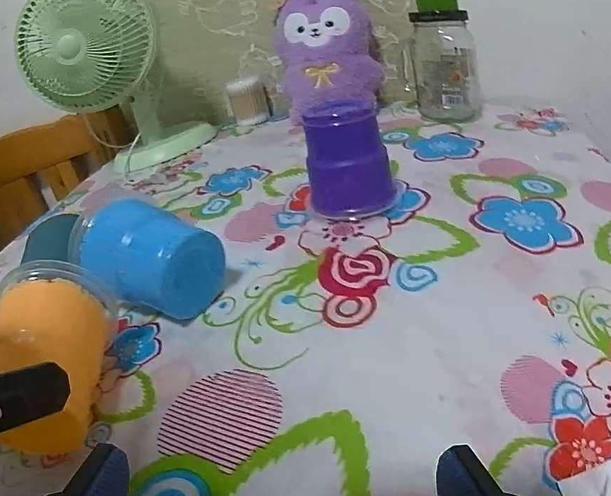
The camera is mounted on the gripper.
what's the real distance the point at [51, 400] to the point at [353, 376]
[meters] approximately 0.128 meters
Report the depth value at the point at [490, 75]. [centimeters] approximately 58.4 centimeters
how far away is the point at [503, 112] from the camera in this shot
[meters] approximately 0.525 meters
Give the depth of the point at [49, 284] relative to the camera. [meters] approximately 0.193 meters
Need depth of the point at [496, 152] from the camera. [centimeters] approximately 39.6 centimeters
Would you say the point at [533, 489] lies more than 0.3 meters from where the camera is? nope
